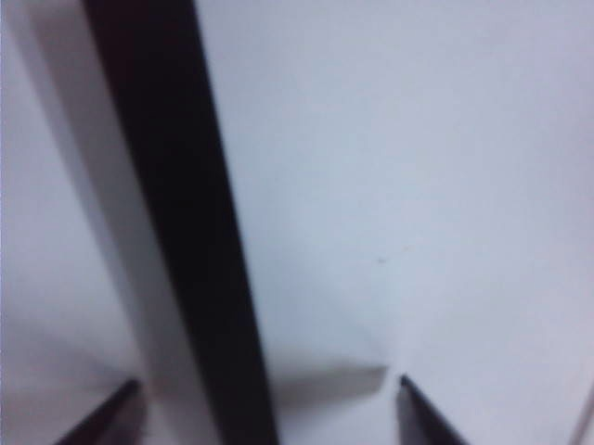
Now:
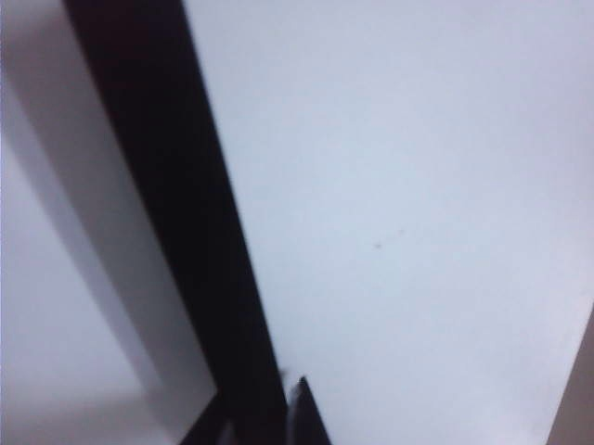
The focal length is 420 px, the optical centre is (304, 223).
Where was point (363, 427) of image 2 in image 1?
out of view
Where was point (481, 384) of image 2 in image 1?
out of view
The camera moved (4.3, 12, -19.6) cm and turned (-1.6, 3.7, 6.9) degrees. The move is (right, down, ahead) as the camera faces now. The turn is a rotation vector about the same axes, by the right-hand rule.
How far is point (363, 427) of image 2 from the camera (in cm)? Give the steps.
Same point in image 1: out of view, so can't triangulate
Estimated depth: about 12.1 cm
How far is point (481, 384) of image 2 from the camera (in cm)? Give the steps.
Same point in image 1: out of view, so can't triangulate
Estimated depth: about 12.7 cm
